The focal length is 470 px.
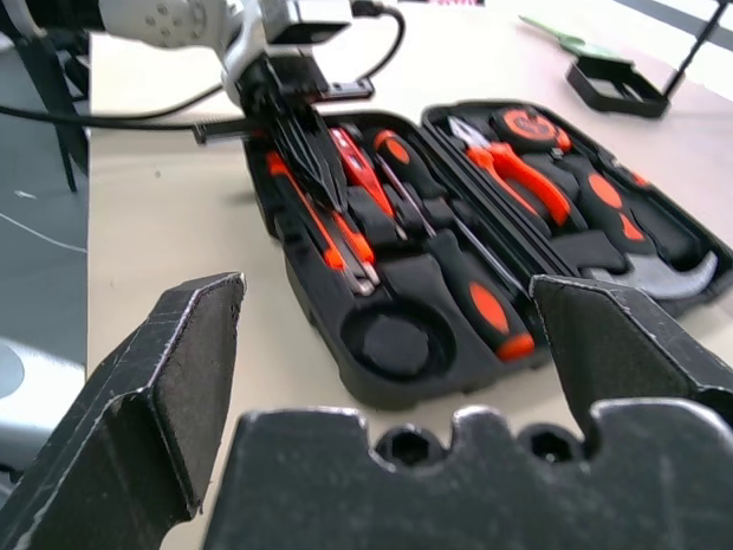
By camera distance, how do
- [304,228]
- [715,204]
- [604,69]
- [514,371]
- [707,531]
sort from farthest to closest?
[604,69] → [715,204] → [304,228] → [514,371] → [707,531]

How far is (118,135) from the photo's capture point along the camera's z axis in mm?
361

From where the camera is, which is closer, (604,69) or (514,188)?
(514,188)

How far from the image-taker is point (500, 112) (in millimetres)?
414

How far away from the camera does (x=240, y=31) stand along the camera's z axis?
0.961 ft

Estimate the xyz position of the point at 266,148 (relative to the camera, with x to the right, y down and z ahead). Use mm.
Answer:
(-68, -87, 320)

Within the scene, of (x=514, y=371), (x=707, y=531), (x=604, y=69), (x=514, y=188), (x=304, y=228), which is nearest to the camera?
(x=707, y=531)

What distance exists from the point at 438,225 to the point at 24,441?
1.074 ft

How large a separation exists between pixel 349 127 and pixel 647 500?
0.36 meters

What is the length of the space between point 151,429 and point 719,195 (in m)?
0.52

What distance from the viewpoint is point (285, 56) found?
292 mm

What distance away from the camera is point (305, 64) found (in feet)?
0.97

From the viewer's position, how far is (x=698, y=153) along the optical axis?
0.49 m

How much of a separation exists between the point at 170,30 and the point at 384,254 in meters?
0.21

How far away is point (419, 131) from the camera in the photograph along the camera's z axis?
0.38 metres

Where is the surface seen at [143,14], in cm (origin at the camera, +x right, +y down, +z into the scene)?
(-14.6, -17.0, 30.0)

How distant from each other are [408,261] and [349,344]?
6.6 cm

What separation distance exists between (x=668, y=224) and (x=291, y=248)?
10.68 inches

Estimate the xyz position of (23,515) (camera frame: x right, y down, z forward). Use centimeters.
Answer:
(-3.5, 2.4, 4.7)

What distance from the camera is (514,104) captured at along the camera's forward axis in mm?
431

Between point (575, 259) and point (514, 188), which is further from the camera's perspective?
point (514, 188)

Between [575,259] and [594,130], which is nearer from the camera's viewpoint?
[575,259]

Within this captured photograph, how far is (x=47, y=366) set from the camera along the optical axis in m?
0.39
